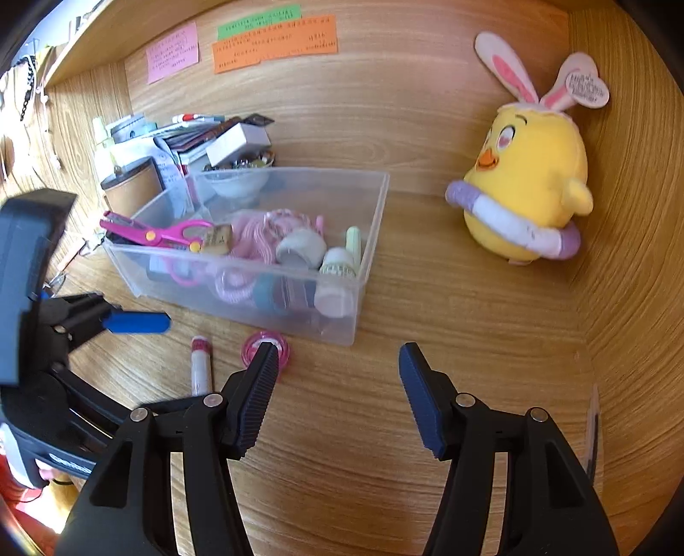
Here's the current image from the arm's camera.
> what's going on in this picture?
a black gripper is reaching over a wooden surface with a see-through bin full of odds and ends, a plush toy with bunny ears and a few small items nearby.
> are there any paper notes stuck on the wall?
yes, there are a few notes with writing on them stuck up there.
> The point at pixel (201,345) is how far from the yellow chick plush at pixel (526,184)? Use m. Answer in JSON.
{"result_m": 0.304}
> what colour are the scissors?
the scissors are pink.
> Which of the yellow chick plush at pixel (526,184) and the spot at (141,167) is at the front, depth-wise? Answer in JSON.
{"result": "yellow chick plush at pixel (526,184)"}
